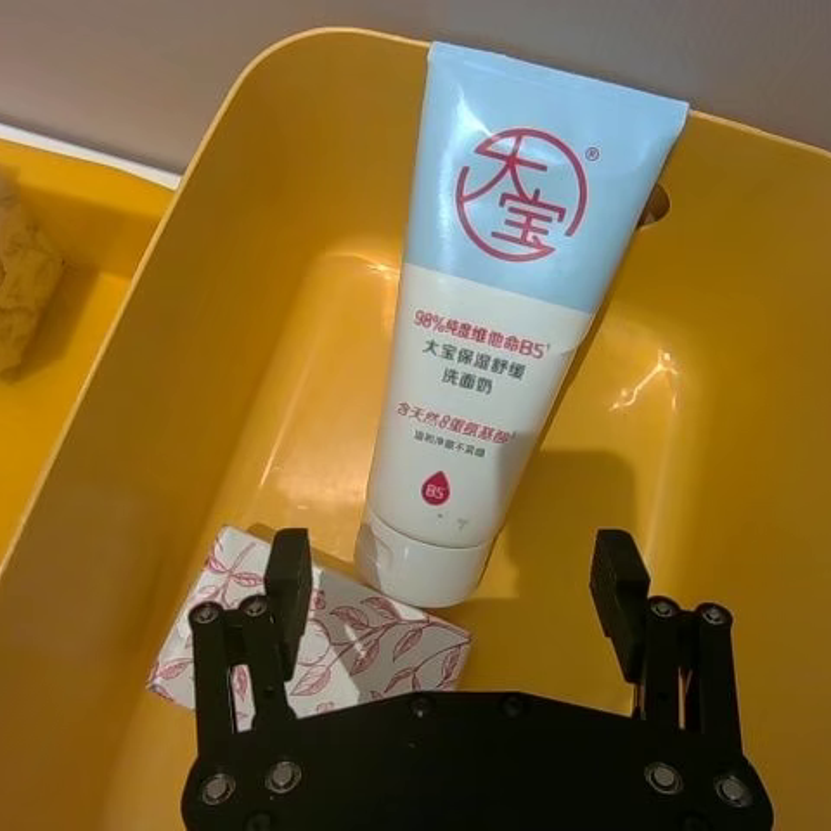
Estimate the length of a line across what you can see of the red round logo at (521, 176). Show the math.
Real span ~ 3.5 cm
Endpoints: (521, 128), (521, 260)
Span in pixels = 260 - 128 = 132 px
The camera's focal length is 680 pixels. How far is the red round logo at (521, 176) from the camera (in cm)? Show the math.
Distance from the camera = focal length * real span / span in pixels = 680 * 3.5 / 132 = 18.0 cm
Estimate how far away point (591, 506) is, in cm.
29.1
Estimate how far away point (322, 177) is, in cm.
26.3
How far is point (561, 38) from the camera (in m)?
0.190
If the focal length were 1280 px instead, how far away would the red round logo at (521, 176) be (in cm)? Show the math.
Distance from the camera = focal length * real span / span in pixels = 1280 * 3.5 / 132 = 33.9 cm
